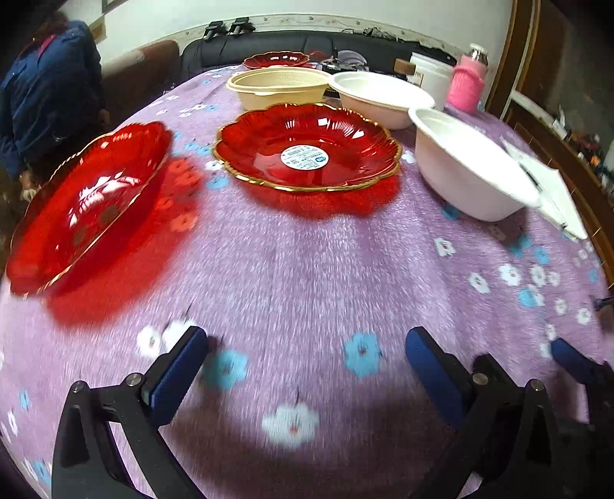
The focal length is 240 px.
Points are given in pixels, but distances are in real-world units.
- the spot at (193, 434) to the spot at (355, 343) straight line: 9.4 cm
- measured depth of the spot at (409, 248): 14.6 cm
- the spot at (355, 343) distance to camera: 11.2 cm
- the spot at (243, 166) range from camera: 17.0 cm
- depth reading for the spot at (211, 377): 9.7 cm
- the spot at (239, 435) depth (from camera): 8.2 cm
